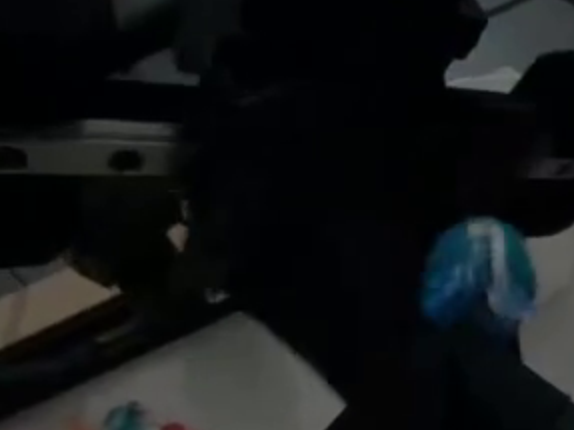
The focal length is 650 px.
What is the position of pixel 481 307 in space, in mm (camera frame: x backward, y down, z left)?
(-110, 16, -34)

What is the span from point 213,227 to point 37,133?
3.7 cm

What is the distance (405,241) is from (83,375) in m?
0.491

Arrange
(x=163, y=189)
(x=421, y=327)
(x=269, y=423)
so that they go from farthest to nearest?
(x=269, y=423)
(x=163, y=189)
(x=421, y=327)

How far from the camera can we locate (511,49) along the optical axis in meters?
2.334

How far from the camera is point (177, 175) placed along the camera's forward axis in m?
0.140

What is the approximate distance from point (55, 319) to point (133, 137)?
55.3cm

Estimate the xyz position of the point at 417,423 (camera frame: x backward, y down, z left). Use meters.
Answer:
(-0.067, 0.022, -0.014)

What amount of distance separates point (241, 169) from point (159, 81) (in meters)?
0.039

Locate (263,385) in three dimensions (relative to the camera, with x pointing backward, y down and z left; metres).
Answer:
(-0.485, 0.126, 0.016)

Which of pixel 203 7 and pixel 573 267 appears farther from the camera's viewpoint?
pixel 573 267

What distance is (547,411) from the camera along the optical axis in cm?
6.8

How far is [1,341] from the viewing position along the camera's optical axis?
0.653 metres

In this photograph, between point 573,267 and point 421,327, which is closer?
point 421,327

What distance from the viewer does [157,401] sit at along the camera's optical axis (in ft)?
1.696

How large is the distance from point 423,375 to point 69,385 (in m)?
0.537

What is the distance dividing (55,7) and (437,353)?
0.089 meters

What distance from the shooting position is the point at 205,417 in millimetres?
485

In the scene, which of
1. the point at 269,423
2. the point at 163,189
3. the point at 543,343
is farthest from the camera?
the point at 269,423

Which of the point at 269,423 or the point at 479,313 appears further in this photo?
the point at 269,423

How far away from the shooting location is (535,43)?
7.554 feet

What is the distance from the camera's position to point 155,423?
49.4cm

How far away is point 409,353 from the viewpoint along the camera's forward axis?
90mm
